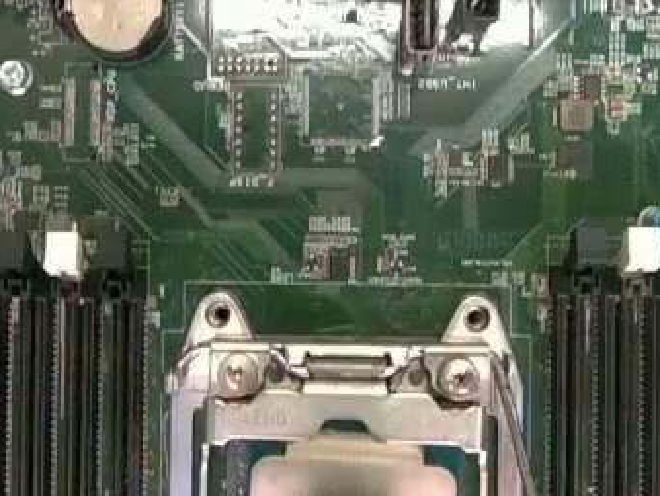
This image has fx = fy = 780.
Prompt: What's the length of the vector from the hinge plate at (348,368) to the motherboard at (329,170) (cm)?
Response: about 4.3 centimeters

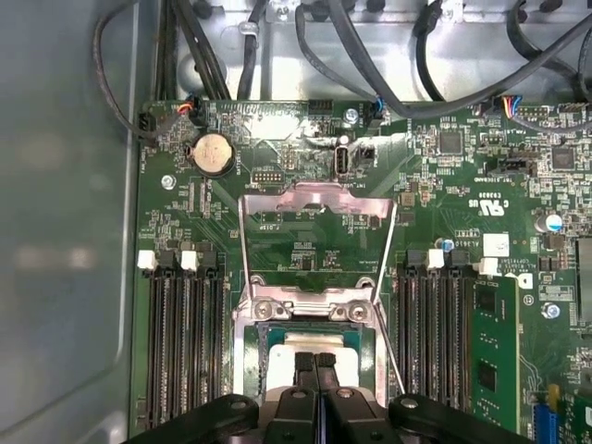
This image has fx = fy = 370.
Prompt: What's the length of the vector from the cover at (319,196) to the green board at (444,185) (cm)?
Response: about 6.6 centimeters

